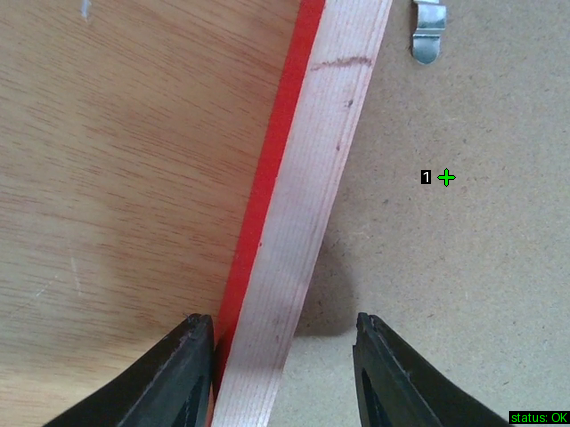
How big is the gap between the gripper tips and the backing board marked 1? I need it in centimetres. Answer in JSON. {"result_cm": 7}
